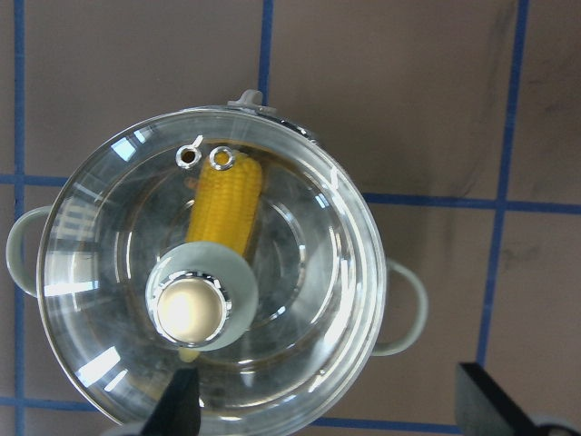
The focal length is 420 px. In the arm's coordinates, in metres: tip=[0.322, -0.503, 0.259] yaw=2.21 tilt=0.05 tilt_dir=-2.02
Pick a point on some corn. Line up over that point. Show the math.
Corn: pixel (227, 195)
Where the gripper would land: (312, 272)
Gap right in the picture ≈ -0.066 m
Gap up in the picture ≈ 0.069 m
Picture right, in the arm's axes = (cos(yaw), sin(yaw)) = (cos(2.21), sin(2.21)) = (-0.597, 0.803)
Picture up, in the arm's axes = (-sin(yaw), cos(yaw)) = (-0.803, -0.597)
Move = gap right × picture right + gap up × picture up = -0.066 × (-0.597, 0.803) + 0.069 × (-0.803, -0.597) = (-0.016, -0.094) m
New position = tip + move = (0.322, -0.503) + (-0.016, -0.094) = (0.306, -0.597) m
Length of the move = √((-0.016)² + (-0.094)²) = 0.095 m
Already lined up (within 0.02 m)? 0.095 ≥ 0.02, so no
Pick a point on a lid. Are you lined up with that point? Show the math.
Lid: pixel (287, 288)
Where the gripper would land: (312, 272)
Gap right in the picture ≈ -0.023 m
Gap up in the picture ≈ -0.016 m
Picture right, in the arm's axes = (cos(yaw), sin(yaw)) = (cos(2.21), sin(2.21)) = (-0.597, 0.803)
Picture up, in the arm's axes = (-sin(yaw), cos(yaw)) = (-0.803, -0.597)
Move = gap right × picture right + gap up × picture up = -0.023 × (-0.597, 0.803) + (-0.016) × (-0.803, -0.597) = (0.027, -0.009) m
New position = tip + move = (0.322, -0.503) + (0.027, -0.009) = (0.349, -0.512) m
Length of the move = √(0.027² + (-0.009)²) = 0.028 m
Lined up (within 0.02 m)? 0.028 ≥ 0.02, so no
